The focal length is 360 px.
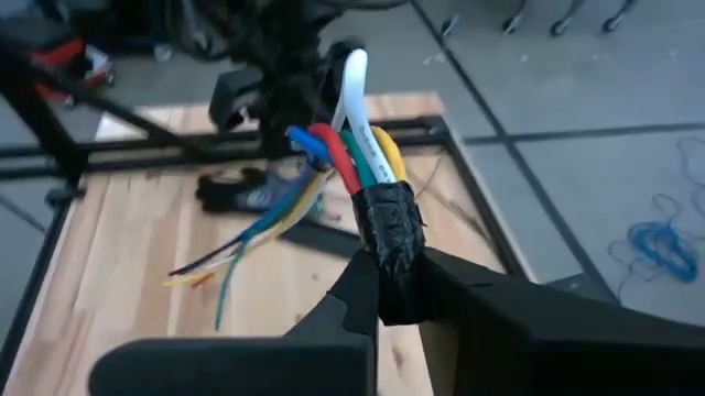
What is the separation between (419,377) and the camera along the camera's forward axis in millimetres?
489

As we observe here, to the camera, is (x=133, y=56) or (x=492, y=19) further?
(x=492, y=19)

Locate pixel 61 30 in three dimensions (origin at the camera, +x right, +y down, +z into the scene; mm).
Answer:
(-1540, -894, 1854)

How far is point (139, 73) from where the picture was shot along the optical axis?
2.246 m

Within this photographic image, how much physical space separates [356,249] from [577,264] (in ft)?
4.733

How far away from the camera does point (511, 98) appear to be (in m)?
2.404

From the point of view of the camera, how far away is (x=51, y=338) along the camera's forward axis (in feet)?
1.582

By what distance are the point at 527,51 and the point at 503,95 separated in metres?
0.717

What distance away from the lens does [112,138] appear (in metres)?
0.701

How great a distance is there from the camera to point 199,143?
68.1cm

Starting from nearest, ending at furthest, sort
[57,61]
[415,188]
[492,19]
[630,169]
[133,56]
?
[415,188] → [57,61] → [630,169] → [133,56] → [492,19]

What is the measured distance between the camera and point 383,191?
10.2cm

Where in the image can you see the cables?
[364,154]

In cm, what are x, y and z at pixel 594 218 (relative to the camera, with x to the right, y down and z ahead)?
(121.6, 9.2, 179.2)

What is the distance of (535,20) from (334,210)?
344.4 centimetres

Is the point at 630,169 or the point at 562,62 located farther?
the point at 562,62

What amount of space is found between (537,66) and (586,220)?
1.468 metres

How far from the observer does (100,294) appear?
1.722 ft
